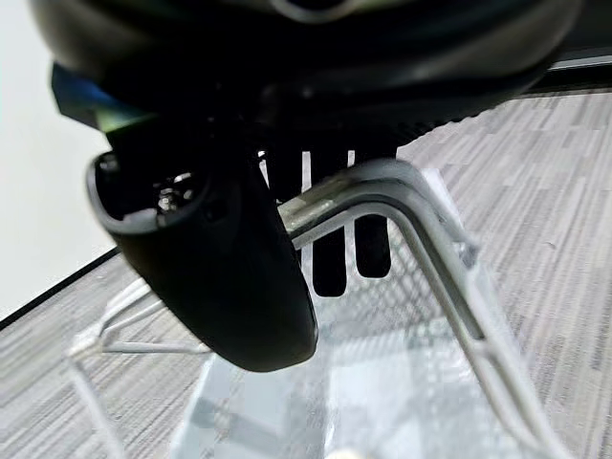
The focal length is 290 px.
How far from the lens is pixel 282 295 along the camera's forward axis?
70 mm

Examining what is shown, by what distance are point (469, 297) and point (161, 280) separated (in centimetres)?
9.6

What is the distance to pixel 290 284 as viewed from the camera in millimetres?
72

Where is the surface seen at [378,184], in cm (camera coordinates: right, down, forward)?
(2.1, -1.5, 8.1)

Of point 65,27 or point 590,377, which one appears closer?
point 65,27

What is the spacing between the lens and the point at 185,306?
0.209 feet

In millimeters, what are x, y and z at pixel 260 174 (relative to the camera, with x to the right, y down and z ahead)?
(-10, -14, 64)

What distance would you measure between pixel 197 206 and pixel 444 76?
4.9 cm

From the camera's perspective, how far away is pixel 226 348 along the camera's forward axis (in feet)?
0.241

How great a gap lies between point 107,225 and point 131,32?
0.034 m

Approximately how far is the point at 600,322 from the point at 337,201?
82.5 cm

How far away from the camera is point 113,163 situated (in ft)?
0.195

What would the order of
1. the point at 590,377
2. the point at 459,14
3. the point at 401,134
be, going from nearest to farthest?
1. the point at 459,14
2. the point at 401,134
3. the point at 590,377

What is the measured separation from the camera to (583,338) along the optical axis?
23.22 inches

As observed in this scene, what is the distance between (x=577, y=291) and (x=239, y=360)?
0.890 m

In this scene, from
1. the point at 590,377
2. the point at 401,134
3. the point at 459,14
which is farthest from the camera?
the point at 590,377

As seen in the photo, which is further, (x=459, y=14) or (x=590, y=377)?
(x=590, y=377)

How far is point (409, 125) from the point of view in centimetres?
6.0

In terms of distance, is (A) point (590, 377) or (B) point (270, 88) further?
(A) point (590, 377)

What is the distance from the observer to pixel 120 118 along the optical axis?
0.054 m

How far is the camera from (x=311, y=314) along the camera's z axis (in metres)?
0.085

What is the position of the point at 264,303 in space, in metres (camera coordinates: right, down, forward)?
(-0.009, 0.015, 0.068)
